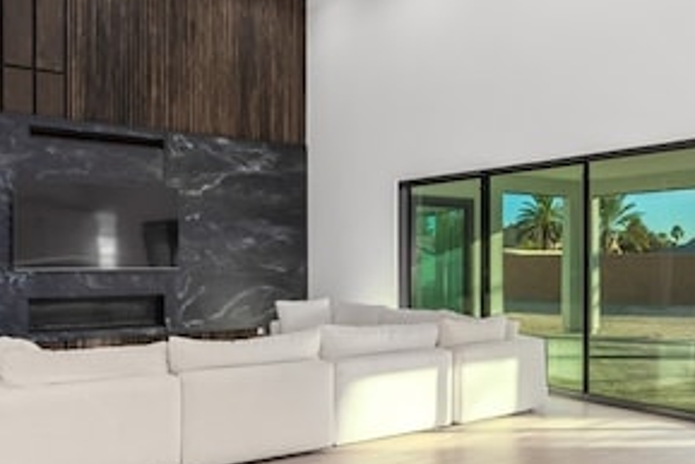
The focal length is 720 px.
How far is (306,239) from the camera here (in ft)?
33.8

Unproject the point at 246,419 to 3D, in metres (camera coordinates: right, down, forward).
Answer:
(-0.60, 1.15, 4.43)

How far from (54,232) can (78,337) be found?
48.1 inches

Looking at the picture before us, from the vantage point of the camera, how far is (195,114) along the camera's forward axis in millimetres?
9591

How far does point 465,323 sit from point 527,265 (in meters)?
1.73

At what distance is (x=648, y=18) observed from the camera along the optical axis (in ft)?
18.8

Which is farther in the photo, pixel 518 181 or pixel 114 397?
pixel 518 181

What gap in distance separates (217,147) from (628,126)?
18.1 ft

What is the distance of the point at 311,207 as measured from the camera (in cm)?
1025

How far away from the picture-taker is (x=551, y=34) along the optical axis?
6639 mm

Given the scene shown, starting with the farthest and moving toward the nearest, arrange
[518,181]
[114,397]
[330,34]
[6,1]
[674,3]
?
[330,34], [6,1], [518,181], [674,3], [114,397]

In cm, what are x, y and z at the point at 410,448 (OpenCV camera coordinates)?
(43, 145, 474)

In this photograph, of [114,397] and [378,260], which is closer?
[114,397]

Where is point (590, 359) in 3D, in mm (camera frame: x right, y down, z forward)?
(2205, 1154, 6295)

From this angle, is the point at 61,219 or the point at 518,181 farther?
the point at 61,219

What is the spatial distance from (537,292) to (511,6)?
2845 millimetres

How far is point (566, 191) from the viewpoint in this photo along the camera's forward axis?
6562 mm

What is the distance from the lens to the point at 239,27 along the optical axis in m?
9.95

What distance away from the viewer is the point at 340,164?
9690 mm

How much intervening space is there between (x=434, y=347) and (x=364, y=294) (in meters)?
3.72

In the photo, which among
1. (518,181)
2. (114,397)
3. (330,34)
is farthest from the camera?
(330,34)

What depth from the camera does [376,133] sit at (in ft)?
29.7

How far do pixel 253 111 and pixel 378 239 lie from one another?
2.59 meters
